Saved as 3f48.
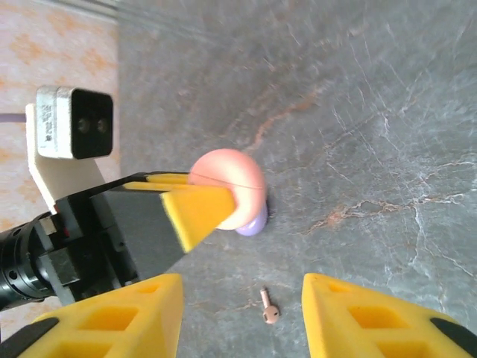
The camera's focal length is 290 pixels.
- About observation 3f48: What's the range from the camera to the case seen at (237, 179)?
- 16.5 cm
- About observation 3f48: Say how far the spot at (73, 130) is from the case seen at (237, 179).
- 9.6 cm
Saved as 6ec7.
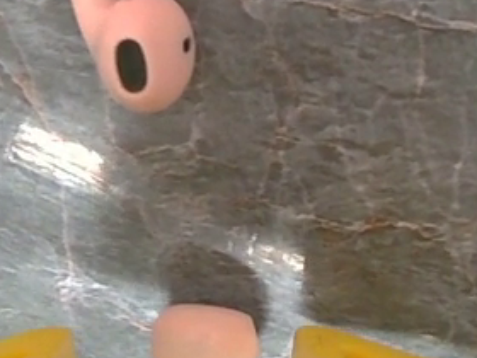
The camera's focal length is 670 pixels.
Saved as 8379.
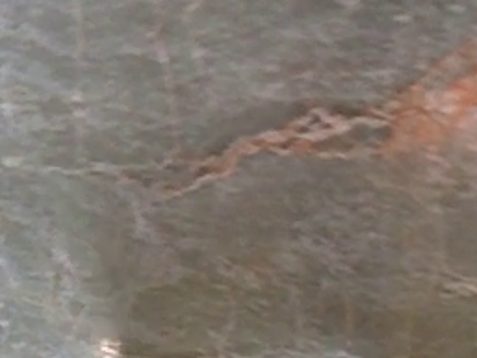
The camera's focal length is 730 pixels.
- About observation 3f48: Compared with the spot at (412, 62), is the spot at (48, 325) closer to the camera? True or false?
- true
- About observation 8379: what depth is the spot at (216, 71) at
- 8.1 cm
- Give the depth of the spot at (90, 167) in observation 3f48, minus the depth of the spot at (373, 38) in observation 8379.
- 11.9 cm
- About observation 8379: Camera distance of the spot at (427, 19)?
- 7.5 cm
